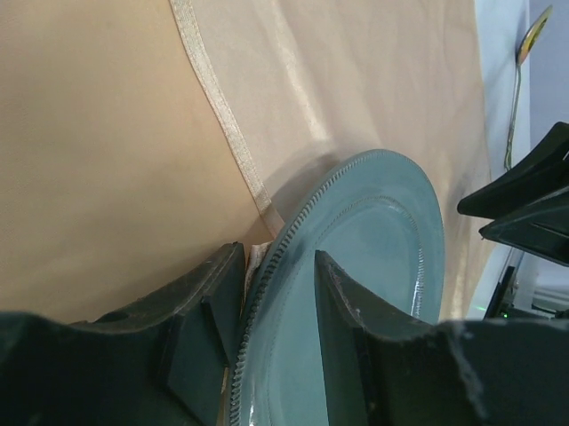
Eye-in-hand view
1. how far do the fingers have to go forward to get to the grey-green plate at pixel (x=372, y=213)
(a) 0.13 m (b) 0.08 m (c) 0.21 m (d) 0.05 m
(d)
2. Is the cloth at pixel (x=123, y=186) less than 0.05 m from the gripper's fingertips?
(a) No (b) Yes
(a)
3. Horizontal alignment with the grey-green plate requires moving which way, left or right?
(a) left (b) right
(b)
